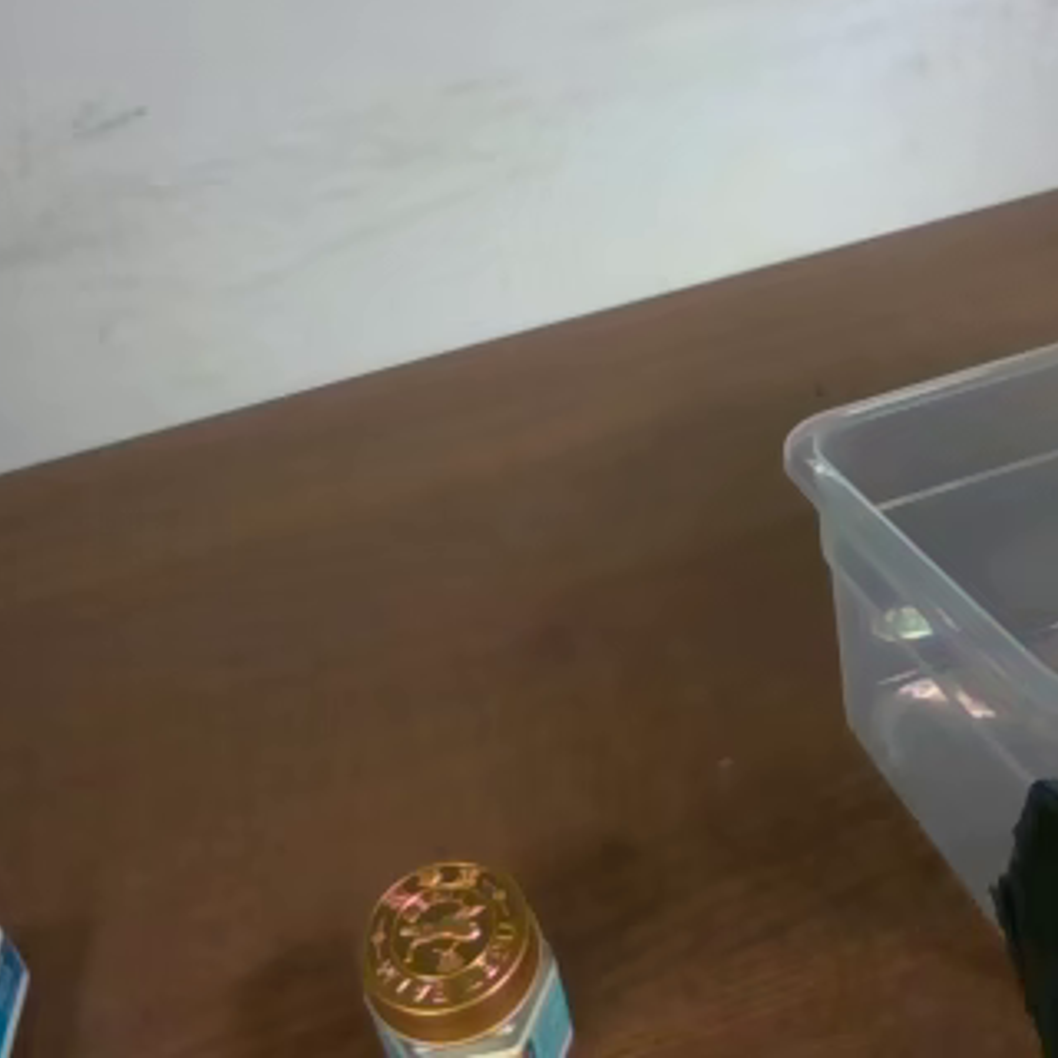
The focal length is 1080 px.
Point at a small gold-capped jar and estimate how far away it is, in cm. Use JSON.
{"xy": [464, 986], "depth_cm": 21.6}
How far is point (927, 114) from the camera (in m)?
0.64
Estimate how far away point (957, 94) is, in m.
0.64
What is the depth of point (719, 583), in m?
0.40
